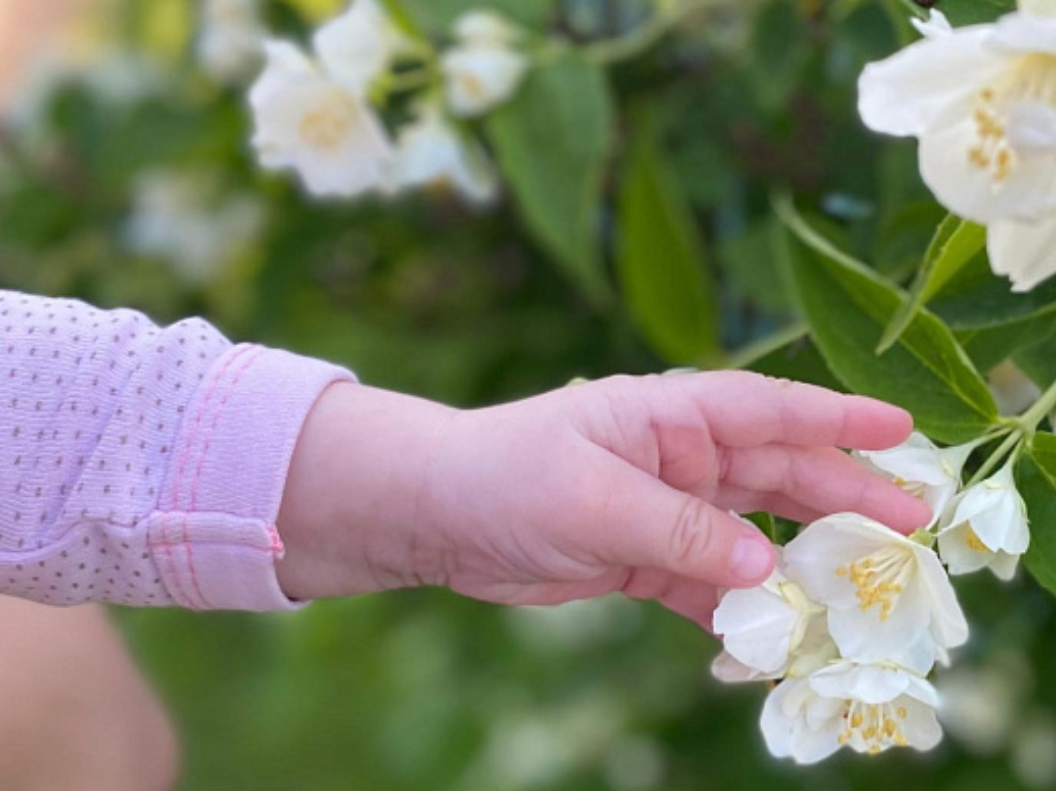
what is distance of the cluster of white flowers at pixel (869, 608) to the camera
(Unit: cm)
40 centimeters.
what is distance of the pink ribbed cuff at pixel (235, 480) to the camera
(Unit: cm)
43 centimeters.
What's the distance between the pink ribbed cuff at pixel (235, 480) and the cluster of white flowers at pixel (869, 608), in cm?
13 centimeters.
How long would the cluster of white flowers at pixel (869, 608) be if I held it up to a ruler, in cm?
7 centimeters.
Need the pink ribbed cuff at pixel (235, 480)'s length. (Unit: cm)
5 centimeters.
